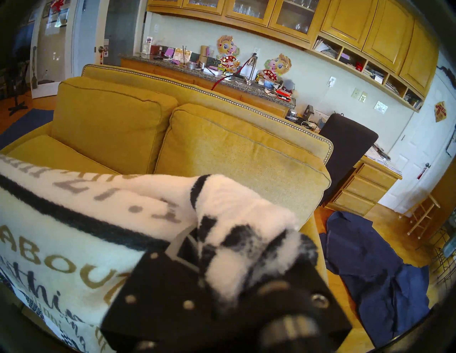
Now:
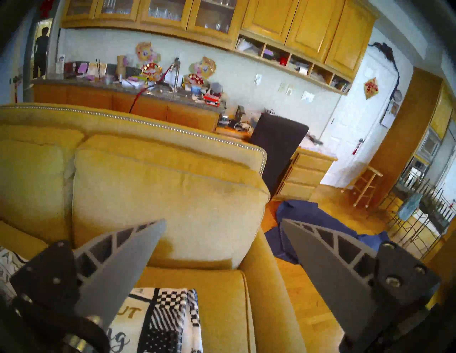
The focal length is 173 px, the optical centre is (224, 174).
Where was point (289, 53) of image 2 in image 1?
[366, 60]
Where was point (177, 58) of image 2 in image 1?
[254, 54]
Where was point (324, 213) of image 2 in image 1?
[376, 234]
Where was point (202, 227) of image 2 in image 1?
[263, 192]
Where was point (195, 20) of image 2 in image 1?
[277, 19]
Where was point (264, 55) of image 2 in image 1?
[341, 59]
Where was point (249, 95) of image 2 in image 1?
[320, 96]
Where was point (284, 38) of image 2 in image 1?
[361, 45]
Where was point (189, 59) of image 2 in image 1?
[266, 55]
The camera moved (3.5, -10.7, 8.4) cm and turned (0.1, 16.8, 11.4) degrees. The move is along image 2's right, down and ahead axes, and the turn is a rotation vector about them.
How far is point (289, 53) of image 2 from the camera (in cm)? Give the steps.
Same point in image 1: (366, 60)
Lens distortion: too large to triangulate
Depth by eye: about 149.7 cm
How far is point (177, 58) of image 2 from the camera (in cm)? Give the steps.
Same point in image 1: (254, 54)
Lens distortion: too large to triangulate
Depth by eye: about 166.3 cm
